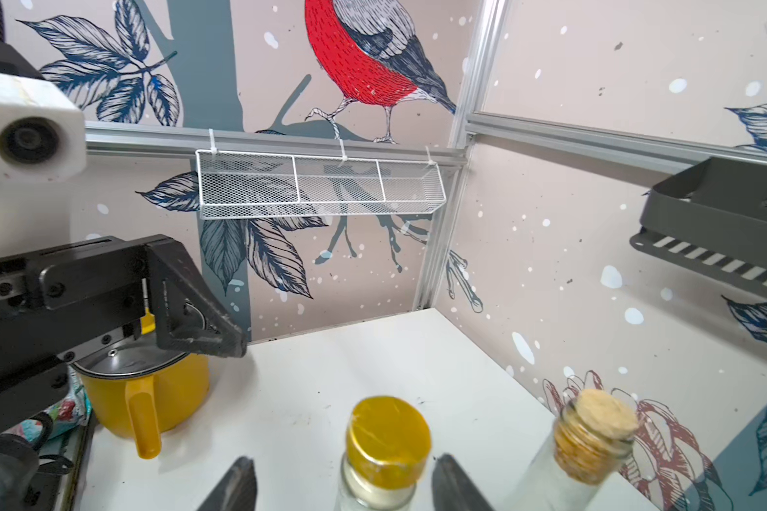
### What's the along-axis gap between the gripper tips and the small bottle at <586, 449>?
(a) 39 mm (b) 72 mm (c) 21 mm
(a) 39 mm

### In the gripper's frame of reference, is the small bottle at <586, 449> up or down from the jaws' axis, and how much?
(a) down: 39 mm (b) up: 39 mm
(a) down: 39 mm

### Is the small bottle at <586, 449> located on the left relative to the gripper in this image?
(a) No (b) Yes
(a) No

